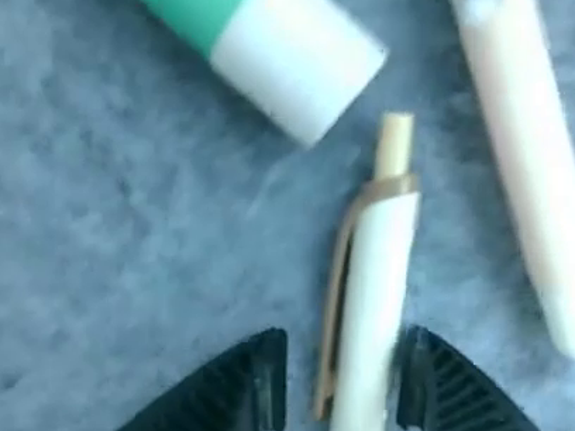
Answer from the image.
[request] Pixel 81,85 is how far from pixel 548,242? (in mm) Just the number.
[reply] 90
[request] Camera distance of pixel 479,289? (in mm) Just the number.
[reply] 120
[request] Quick one: how much further out is pixel 81,85 than pixel 324,26? (in mm) Just the number.
[reply] 23
[request] What's the camera depth reading for pixel 548,242? (in mm) Just the number.
[reply] 111
